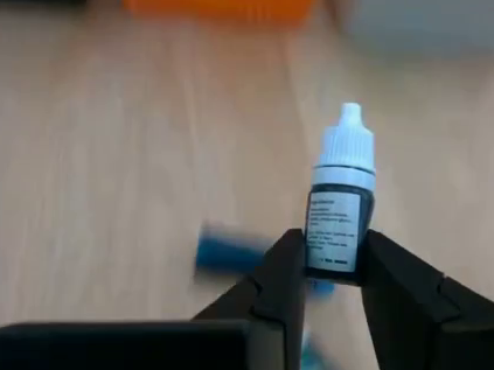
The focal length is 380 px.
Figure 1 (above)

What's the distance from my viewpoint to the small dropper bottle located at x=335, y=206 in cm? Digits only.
9.4
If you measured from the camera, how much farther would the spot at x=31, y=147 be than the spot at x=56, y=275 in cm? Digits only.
3.0
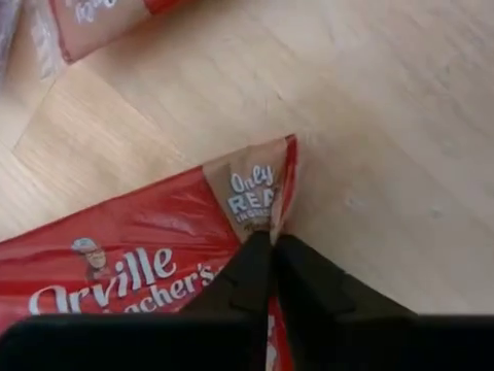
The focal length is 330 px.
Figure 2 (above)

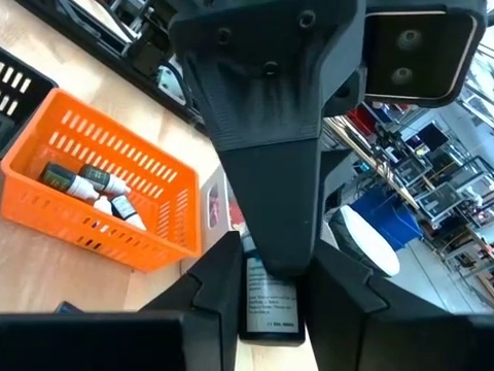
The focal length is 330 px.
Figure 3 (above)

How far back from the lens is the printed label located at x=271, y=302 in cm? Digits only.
8.6
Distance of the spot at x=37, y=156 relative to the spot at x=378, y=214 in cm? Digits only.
290.0
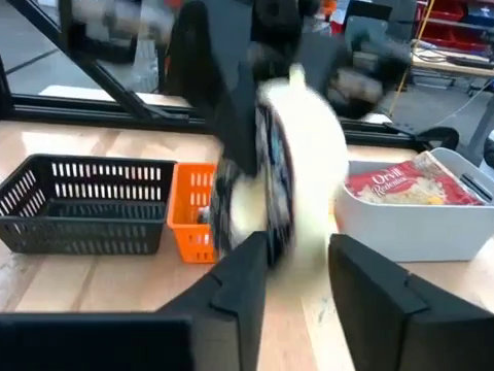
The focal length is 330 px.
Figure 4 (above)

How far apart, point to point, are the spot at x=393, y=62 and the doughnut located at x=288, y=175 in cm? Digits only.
13.2
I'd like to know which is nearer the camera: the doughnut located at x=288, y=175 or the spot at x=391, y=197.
doughnut located at x=288, y=175
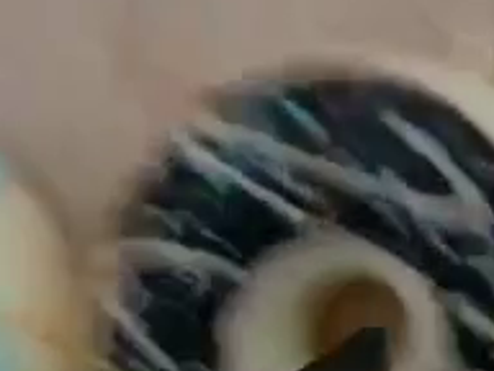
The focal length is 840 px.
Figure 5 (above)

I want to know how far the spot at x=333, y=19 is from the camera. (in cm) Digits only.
14.9
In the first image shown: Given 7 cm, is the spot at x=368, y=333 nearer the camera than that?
No.
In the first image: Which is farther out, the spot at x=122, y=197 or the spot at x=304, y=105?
spot at x=304, y=105
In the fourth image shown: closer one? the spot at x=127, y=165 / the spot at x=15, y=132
spot at x=127, y=165
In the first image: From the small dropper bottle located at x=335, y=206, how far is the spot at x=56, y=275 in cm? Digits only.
13.0
